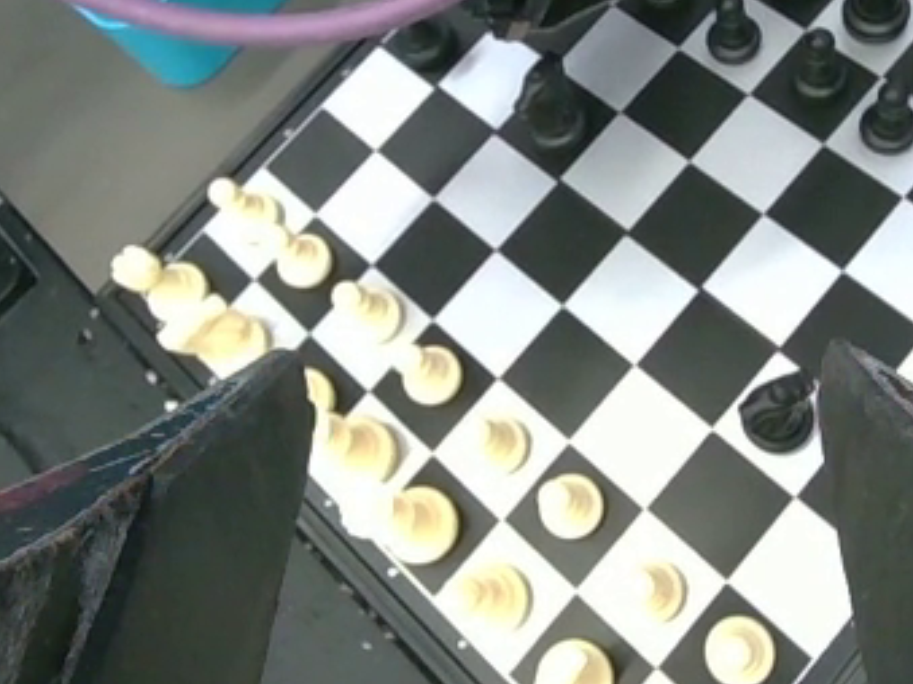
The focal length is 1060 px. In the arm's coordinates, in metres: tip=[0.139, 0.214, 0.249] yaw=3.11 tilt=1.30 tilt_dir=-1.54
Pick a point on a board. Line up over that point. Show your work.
Board: pixel (612, 284)
Spot straight below the gripper: (704, 561)
Error right in the image ≈ -0.029 m
Error up in the image ≈ 0.098 m
Image right, in the arm's axes = (cos(yaw), sin(yaw)) = (cos(3.11), sin(3.11)) = (-1.000, 0.032)
Image up, in the arm's axes = (-sin(yaw), cos(yaw)) = (-0.032, -1.000)
Move = error right × image right + error up × image up = -0.029 × (-1.000, 0.032) + 0.098 × (-0.032, -1.000) = (0.026, -0.099) m
Goal = tip + move = (0.139, 0.214) + (0.026, -0.099) = (0.165, 0.115) m
Distance to move = √(0.026² + (-0.099)²) = 0.102 m
Lined up already (within 0.02 m)? 0.102 ≥ 0.02, so no
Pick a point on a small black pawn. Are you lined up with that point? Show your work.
Small black pawn: pixel (890, 125)
Spot straight below the gripper: (704, 561)
Error right in the image ≈ 0.074 m
Error up in the image ≈ 0.147 m
Image right, in the arm's axes = (cos(yaw), sin(yaw)) = (cos(3.11), sin(3.11)) = (-1.000, 0.032)
Image up, in the arm's axes = (-sin(yaw), cos(yaw)) = (-0.032, -1.000)
Move = error right × image right + error up × image up = 0.074 × (-1.000, 0.032) + 0.147 × (-0.032, -1.000) = (-0.079, -0.145) m
Goal = tip + move = (0.139, 0.214) + (-0.079, -0.145) = (0.060, 0.069) m
Distance to move = √((-0.079)² + (-0.145)²) = 0.165 m
Lined up (within 0.02 m)? 0.165 ≥ 0.02, so no
